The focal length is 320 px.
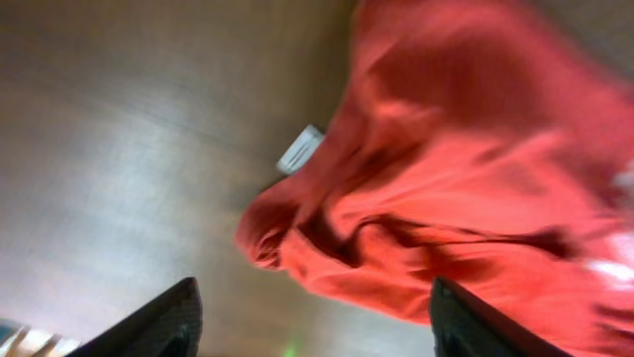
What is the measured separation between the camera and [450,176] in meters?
0.158

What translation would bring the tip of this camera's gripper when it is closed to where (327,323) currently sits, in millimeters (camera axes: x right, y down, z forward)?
(9, 105, 212)

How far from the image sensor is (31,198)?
0.271 meters

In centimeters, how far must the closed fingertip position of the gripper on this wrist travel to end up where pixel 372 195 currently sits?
8.6

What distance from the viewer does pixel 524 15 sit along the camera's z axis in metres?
0.137

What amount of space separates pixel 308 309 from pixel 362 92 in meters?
0.215

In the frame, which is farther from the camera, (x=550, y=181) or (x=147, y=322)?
(x=550, y=181)

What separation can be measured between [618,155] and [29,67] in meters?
0.335

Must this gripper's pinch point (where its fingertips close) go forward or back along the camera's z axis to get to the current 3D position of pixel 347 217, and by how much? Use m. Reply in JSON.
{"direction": "forward", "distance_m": 0.095}

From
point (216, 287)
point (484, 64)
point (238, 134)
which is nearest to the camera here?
point (484, 64)

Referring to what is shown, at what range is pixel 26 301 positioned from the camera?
0.385 metres

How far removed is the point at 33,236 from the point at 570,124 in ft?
1.404

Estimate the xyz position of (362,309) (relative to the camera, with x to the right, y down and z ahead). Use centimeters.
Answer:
(3.8, 11.6, 28.5)

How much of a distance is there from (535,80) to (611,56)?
3.6cm

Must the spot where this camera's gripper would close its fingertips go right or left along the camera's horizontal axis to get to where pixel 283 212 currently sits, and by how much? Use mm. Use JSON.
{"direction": "left", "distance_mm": 22}

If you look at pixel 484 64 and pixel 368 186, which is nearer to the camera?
pixel 484 64

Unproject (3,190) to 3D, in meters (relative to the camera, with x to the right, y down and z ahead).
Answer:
(-0.268, 0.010, 0.271)

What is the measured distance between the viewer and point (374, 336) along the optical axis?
30.6 cm

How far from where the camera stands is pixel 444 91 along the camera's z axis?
0.150 m

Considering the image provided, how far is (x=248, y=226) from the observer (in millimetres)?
226

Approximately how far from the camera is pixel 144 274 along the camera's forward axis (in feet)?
1.016

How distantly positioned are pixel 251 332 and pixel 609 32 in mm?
364

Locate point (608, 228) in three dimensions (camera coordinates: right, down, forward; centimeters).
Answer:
(15.4, 2.6, 16.9)

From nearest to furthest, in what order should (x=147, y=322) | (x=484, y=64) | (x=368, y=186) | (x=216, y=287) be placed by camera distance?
(x=147, y=322)
(x=484, y=64)
(x=368, y=186)
(x=216, y=287)

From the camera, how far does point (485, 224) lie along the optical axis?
17.4 centimetres

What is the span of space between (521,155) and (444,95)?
0.046 metres

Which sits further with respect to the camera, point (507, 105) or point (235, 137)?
point (235, 137)
